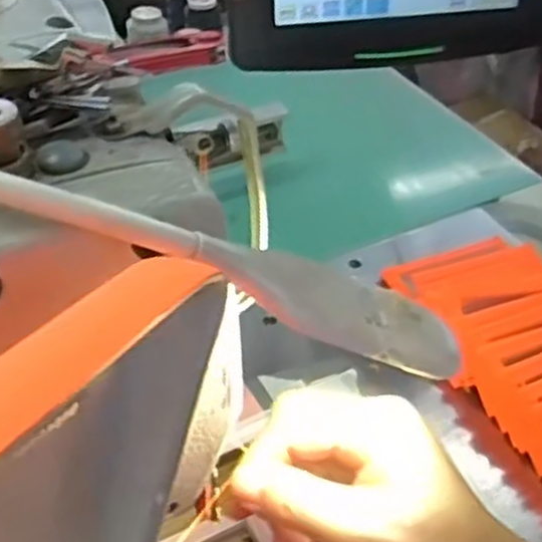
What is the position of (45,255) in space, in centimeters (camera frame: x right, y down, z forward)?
(-6.1, -0.4, 21.7)

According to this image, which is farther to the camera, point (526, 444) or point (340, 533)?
point (526, 444)

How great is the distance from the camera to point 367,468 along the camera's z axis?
312 millimetres

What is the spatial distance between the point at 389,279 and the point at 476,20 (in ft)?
0.610

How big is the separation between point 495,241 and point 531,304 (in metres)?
0.092

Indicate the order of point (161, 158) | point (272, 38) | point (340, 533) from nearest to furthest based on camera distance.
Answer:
1. point (161, 158)
2. point (340, 533)
3. point (272, 38)

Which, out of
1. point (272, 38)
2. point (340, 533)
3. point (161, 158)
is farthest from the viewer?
point (272, 38)

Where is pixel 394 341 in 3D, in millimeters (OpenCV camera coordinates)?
(42, 24, 268)

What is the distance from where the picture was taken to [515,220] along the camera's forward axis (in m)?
0.807

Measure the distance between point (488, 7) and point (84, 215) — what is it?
1.162 ft

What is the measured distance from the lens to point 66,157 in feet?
0.790

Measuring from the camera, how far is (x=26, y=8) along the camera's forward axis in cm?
32.4

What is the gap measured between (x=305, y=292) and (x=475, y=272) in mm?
331

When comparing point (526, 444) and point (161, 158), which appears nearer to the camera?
point (161, 158)

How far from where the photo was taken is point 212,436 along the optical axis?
11.31 inches

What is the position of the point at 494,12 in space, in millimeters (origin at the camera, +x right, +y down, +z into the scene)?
(137, -159, 486)

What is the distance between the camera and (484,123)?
4.141ft

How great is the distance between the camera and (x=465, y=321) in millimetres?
507

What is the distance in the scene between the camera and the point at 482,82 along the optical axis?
1373mm

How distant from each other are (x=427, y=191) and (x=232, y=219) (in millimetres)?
169

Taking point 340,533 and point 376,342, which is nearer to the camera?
point 376,342

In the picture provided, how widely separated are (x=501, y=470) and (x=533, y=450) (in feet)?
0.137

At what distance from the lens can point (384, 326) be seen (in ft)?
0.875
